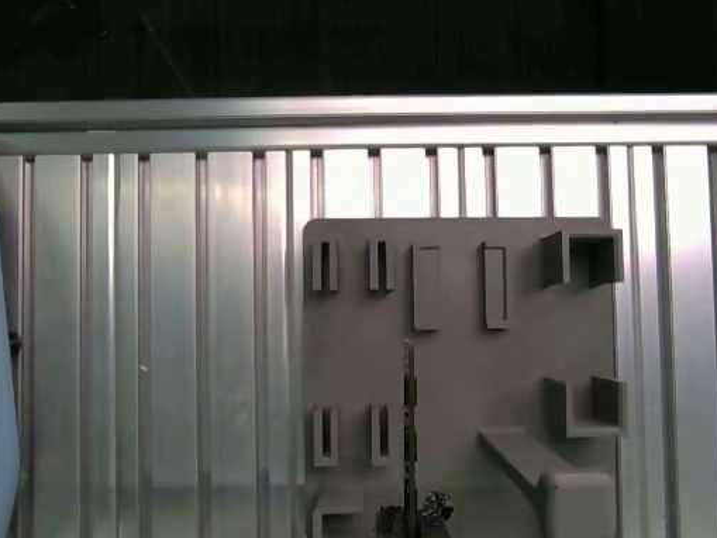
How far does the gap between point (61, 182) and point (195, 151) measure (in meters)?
0.09

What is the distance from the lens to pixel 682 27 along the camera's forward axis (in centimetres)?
119.2

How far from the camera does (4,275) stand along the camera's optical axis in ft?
1.25

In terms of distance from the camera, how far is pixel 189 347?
1.237ft

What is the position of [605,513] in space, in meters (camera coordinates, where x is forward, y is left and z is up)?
(0.226, -0.104, -0.103)

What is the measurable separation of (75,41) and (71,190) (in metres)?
1.00

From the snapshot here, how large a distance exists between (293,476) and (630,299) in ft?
0.85

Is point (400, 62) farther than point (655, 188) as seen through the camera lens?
Yes

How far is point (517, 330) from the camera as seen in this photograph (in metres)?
0.37

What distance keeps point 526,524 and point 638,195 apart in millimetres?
238

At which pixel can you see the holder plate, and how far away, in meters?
[516, 334], 0.368 meters

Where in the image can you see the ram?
(410, 409)

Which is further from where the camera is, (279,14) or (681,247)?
(279,14)

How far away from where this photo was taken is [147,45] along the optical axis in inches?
47.34

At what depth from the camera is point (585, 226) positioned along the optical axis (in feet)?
1.23

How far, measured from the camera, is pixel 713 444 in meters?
0.36

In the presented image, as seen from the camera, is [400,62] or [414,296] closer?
[414,296]

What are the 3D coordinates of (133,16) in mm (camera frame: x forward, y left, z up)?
(1209, 476, 533)

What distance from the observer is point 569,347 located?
0.37 metres
